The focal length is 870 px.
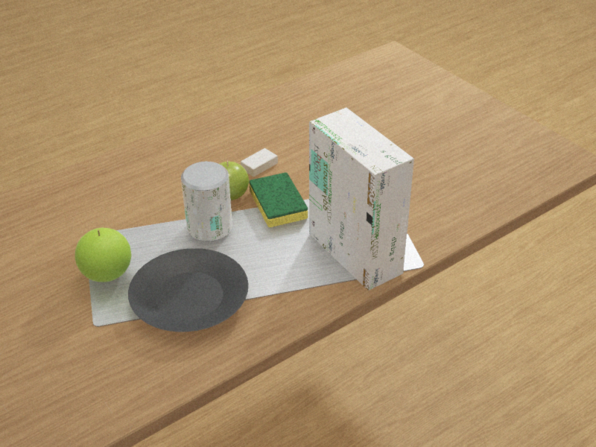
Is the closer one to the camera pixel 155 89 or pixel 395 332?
pixel 395 332

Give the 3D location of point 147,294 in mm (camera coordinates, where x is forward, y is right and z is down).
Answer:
(1288, -224, 105)

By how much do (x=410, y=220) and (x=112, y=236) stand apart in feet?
1.587

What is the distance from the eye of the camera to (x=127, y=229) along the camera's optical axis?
1.418 m

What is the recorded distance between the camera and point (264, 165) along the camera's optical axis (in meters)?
1.533

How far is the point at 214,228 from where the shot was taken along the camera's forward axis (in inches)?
54.09

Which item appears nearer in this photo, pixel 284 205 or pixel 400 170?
pixel 400 170

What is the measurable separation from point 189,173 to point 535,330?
46.34 inches

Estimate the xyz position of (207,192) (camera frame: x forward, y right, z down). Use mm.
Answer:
(1327, -138, -47)

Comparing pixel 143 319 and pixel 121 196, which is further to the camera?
pixel 121 196

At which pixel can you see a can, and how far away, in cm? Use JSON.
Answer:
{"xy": [206, 200], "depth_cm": 133.6}

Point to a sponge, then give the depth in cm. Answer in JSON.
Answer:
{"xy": [278, 200], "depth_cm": 143.6}

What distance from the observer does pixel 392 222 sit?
4.085 ft

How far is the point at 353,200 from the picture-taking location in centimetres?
124.0

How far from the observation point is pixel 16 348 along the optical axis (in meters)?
1.224

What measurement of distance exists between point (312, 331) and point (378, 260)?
14.4 cm

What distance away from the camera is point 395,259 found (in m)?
1.300

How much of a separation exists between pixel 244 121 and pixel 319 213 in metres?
0.394

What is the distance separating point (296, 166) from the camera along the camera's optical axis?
155.3 centimetres
